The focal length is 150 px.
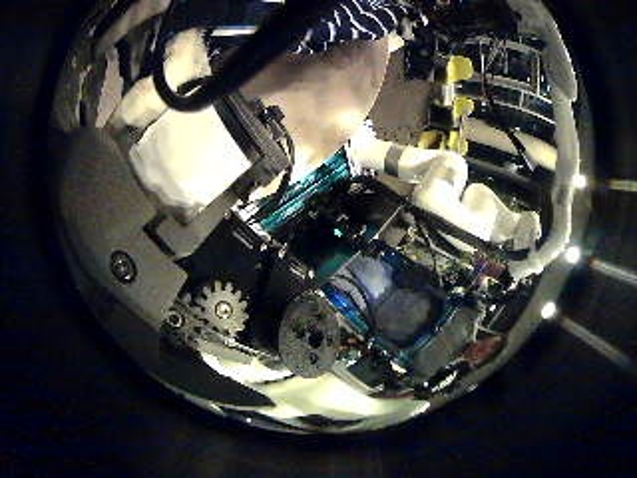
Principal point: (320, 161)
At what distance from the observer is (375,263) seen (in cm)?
60.8

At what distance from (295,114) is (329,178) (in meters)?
0.24

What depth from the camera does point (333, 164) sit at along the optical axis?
1.494 ft

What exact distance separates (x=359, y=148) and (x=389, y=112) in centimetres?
150.5

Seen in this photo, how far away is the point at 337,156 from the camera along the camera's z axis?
1.495ft

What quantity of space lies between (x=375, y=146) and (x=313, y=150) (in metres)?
0.20

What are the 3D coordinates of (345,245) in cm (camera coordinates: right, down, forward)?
(6.1, 21.1, 34.2)

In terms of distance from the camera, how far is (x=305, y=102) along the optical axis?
0.28 metres

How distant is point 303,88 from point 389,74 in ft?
5.62

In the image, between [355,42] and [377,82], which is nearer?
[355,42]

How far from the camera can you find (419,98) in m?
2.04

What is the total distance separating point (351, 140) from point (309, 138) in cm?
18.1

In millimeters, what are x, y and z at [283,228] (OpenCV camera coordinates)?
(-107, 192, 406)

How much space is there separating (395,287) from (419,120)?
8.189ft

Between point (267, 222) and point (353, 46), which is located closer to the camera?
point (353, 46)

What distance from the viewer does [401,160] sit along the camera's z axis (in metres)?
0.35

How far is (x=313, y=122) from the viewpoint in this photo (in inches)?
12.03

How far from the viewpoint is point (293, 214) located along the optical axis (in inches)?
16.30

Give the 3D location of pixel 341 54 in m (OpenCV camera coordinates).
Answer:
(0.047, -0.242, 0.295)

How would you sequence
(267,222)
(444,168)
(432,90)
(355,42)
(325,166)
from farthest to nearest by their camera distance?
(432,90)
(325,166)
(267,222)
(355,42)
(444,168)

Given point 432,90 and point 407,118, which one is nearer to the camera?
point 407,118

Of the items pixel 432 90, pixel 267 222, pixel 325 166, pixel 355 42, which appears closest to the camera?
pixel 355 42

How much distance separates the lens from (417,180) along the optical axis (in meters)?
0.33
